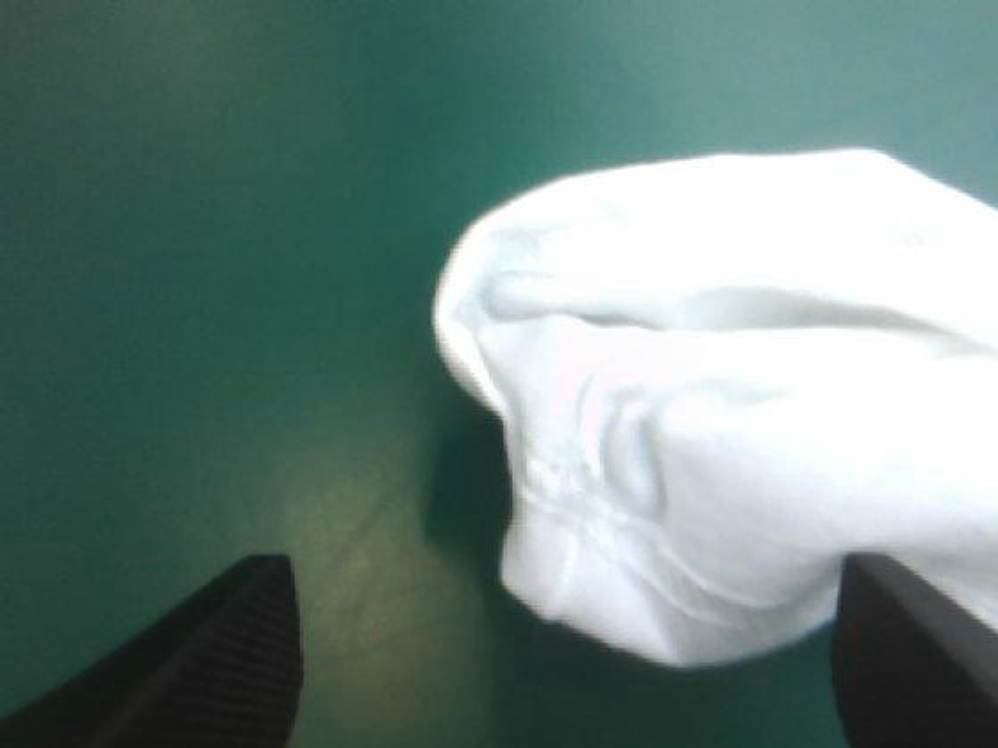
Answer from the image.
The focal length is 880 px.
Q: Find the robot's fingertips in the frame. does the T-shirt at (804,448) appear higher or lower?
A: Higher.
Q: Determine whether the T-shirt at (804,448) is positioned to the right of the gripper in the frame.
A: Yes.
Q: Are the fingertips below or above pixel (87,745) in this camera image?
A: Above.
